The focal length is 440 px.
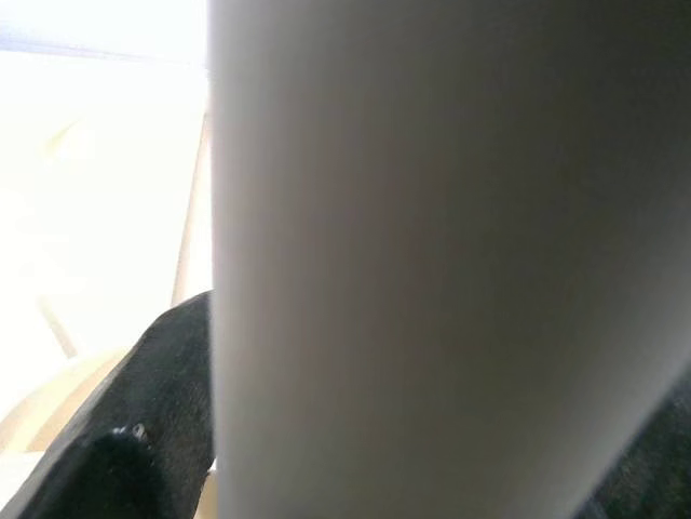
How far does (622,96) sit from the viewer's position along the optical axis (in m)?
0.04

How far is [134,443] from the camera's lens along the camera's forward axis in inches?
2.10

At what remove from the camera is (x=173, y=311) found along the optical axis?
0.223 ft

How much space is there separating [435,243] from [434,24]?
0.85 inches

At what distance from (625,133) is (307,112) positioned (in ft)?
0.11

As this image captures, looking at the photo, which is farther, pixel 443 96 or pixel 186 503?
pixel 186 503

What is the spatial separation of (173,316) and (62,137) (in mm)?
316

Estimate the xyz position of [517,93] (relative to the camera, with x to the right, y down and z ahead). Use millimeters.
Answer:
(16, -15, 41)

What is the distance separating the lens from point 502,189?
44mm

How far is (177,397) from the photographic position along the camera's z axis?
5.8cm

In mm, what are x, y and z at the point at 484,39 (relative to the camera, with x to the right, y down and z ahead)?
(13, -20, 41)

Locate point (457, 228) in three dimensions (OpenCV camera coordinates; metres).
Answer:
(0.012, -0.003, 0.045)

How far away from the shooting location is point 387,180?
46 millimetres

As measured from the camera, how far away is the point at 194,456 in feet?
0.20

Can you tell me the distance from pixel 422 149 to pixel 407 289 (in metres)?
0.01

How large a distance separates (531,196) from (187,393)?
5.0cm

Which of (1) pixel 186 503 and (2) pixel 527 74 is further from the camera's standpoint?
(1) pixel 186 503

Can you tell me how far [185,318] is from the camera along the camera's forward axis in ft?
0.22

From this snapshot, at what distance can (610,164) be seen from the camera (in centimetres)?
4.3
